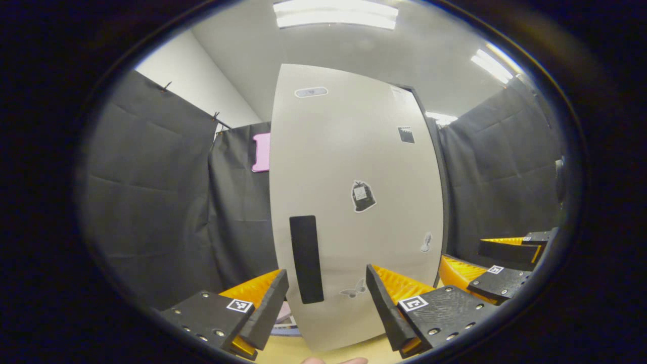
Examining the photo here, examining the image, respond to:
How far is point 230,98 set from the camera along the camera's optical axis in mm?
1327

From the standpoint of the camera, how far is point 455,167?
0.723 m

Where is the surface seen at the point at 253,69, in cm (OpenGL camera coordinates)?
(-77.5, 147.0, -124.4)

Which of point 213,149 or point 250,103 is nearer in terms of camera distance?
point 213,149

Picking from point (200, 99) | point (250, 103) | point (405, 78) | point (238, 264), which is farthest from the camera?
point (250, 103)

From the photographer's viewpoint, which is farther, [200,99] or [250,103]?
[250,103]

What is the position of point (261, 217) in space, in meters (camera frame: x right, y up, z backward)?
(-0.340, -0.206, -0.832)

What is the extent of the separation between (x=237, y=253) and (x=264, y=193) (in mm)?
429

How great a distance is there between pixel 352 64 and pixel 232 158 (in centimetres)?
162.2

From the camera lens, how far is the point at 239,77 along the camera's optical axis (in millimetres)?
1307

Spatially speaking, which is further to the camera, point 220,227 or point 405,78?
point 405,78

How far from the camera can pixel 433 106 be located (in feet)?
5.603

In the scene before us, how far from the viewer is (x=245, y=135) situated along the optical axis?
100.8cm

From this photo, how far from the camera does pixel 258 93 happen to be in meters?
1.678

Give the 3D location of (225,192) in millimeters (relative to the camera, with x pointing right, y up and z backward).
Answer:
(-585, -56, -853)

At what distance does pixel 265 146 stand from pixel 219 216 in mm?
574

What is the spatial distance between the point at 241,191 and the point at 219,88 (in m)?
1.313

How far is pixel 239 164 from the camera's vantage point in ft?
3.065

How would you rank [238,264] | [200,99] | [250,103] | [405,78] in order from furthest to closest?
[250,103]
[405,78]
[200,99]
[238,264]

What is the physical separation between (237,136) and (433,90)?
2.323m

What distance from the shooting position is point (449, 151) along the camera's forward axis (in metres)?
0.779

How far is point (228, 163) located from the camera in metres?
0.928

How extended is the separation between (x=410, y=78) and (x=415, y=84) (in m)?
0.143
